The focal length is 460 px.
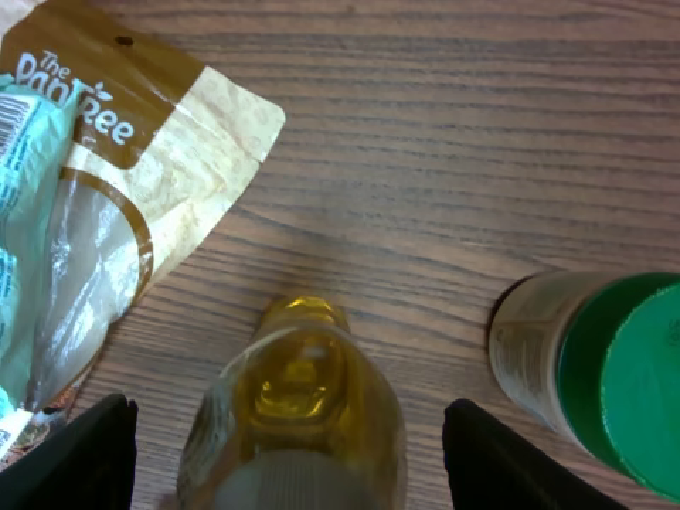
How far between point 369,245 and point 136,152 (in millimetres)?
109

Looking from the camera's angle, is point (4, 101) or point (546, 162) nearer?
point (4, 101)

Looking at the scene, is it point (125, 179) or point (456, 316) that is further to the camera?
point (456, 316)

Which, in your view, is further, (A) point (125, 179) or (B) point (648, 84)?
(B) point (648, 84)

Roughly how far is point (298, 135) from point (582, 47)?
0.464 feet

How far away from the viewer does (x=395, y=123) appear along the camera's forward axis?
0.217 m

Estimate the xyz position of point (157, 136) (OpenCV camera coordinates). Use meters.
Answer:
(-0.076, -0.050, 0.186)

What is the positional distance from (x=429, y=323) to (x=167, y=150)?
139mm

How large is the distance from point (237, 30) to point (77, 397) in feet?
0.615

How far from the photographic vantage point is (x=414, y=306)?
0.704ft

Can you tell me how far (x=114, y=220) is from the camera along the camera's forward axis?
0.184 m

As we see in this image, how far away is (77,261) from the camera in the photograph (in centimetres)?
17.8

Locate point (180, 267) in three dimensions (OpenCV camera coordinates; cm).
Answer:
(-7.4, 0.6, 20.7)

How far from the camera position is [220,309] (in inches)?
8.19

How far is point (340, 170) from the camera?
0.214 meters

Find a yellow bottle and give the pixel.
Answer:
(305, 386)

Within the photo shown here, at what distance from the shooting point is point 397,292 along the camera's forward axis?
0.214 metres

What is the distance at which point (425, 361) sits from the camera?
0.214 metres
